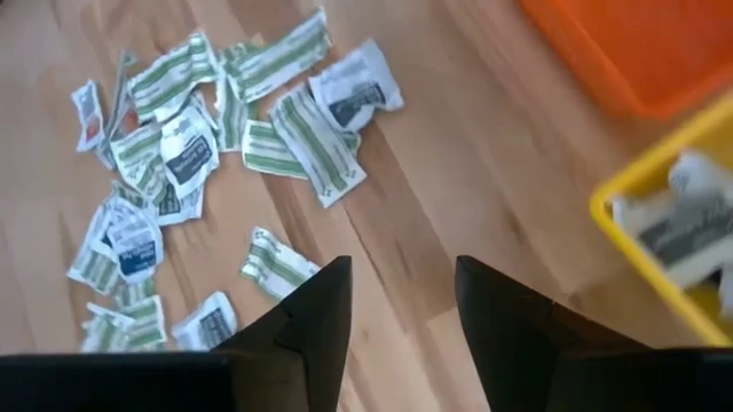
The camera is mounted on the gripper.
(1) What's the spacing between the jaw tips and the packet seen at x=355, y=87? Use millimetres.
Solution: 161 millimetres.
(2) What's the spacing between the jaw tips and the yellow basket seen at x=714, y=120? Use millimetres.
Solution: 122 millimetres.
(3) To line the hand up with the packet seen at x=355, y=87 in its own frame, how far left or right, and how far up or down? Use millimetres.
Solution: 22 millimetres left, 43 millimetres up.
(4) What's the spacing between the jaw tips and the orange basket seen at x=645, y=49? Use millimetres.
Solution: 177 millimetres.
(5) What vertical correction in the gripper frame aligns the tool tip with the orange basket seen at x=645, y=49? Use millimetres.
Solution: 64 millimetres up.
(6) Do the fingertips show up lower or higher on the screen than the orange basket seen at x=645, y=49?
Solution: Lower.
